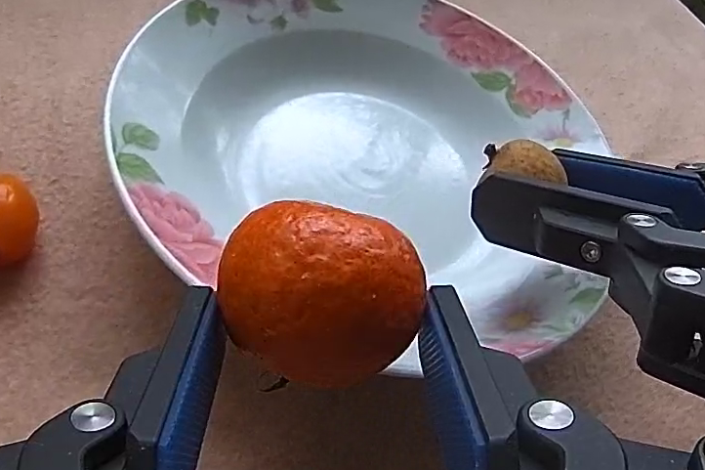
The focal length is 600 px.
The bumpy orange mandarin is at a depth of 4 inches.
